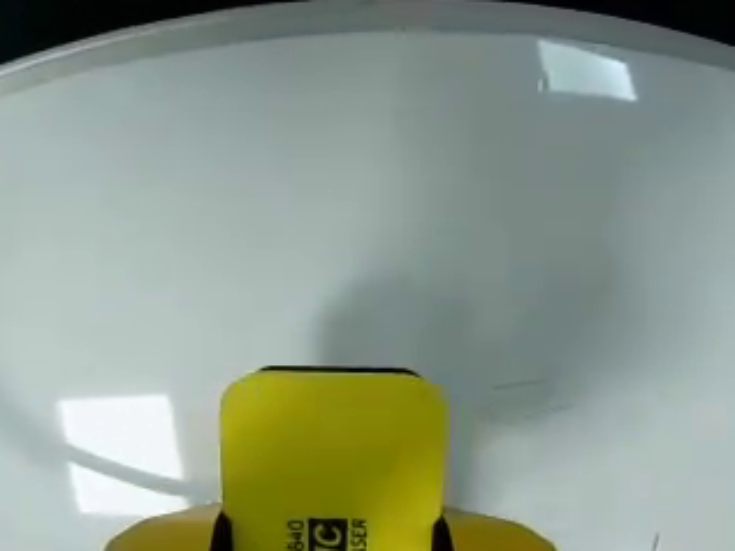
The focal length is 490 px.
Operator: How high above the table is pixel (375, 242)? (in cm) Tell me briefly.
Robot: Pixel (375, 242) is 0.0 cm above the table.
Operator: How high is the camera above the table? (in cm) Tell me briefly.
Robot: The lens's height over the table is 16.4 cm.
